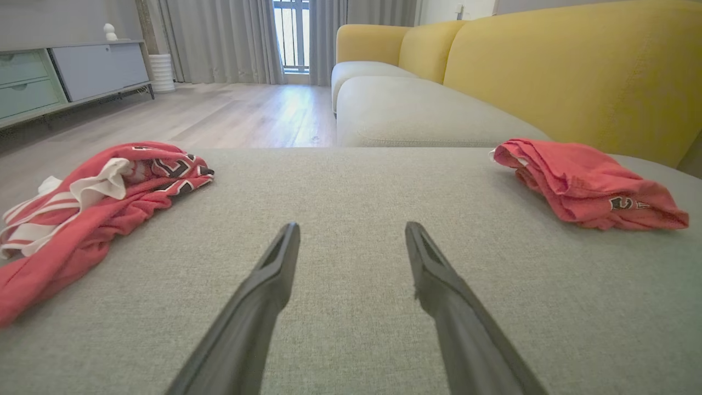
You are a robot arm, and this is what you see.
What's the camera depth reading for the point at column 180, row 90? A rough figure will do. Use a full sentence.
Measured from the camera, the point at column 180, row 90 is 288 centimetres away.
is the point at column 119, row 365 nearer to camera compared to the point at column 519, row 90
Yep.
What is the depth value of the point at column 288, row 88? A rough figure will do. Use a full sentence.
From where the picture was taken, the point at column 288, row 88 is about 316 centimetres away.
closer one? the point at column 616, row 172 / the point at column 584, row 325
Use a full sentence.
Of the point at column 616, row 172 and the point at column 584, row 325, the camera is closer to the point at column 584, row 325.
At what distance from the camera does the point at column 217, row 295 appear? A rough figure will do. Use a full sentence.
The point at column 217, row 295 lies at roughly 19 centimetres from the camera.
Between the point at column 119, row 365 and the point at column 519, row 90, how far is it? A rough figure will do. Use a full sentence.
Between the point at column 519, row 90 and the point at column 119, row 365, the distance is 115 centimetres.
